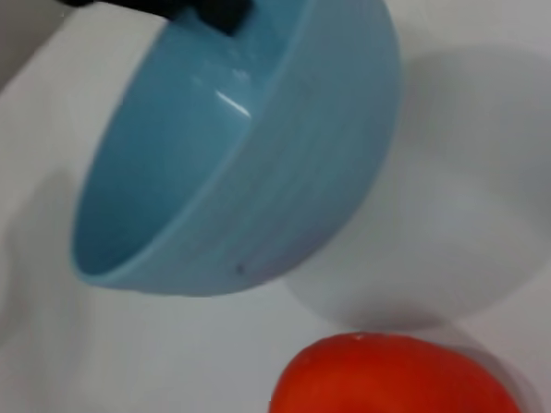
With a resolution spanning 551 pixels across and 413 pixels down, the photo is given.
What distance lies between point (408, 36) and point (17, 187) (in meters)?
0.349

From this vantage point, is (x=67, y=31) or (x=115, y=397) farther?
(x=67, y=31)

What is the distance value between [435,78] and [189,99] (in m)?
0.127

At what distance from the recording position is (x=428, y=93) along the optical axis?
0.287m

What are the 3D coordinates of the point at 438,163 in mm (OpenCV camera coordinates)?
(77, -20, 264)

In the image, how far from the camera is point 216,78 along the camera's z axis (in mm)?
264

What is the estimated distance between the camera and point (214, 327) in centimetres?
29.0

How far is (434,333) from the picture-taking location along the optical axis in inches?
8.90

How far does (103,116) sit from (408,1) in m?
0.260

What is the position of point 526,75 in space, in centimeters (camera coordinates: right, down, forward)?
(11.6, -6.1, 26.1)

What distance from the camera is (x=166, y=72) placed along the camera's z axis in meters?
0.259

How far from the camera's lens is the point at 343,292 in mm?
258

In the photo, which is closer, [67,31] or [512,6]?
[512,6]

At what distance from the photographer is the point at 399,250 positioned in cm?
25.3

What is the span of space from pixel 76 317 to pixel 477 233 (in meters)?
0.249

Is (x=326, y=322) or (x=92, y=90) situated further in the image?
(x=92, y=90)

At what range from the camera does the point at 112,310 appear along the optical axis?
13.39 inches

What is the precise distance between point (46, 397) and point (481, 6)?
1.080 feet

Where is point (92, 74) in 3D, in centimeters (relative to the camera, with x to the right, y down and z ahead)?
(-16.4, -11.9, 50.8)

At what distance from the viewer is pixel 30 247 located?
425mm

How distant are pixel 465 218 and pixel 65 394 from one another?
9.62 inches
